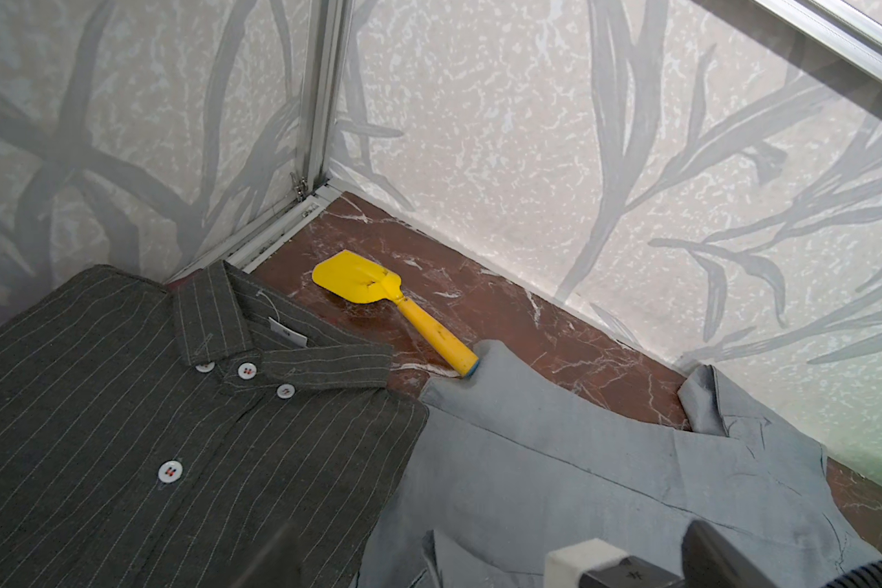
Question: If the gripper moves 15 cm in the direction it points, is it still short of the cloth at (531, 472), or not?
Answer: yes

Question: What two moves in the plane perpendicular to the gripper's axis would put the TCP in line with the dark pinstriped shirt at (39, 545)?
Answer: Shift 23.1 cm left and 11.8 cm down.

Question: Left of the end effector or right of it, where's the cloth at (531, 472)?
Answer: right

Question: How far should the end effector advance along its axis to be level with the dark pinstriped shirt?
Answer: I'd say 8.8 cm.

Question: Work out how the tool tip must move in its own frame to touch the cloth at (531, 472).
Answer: The gripper should go 4.1 cm right, 24.2 cm down and 24.6 cm forward.

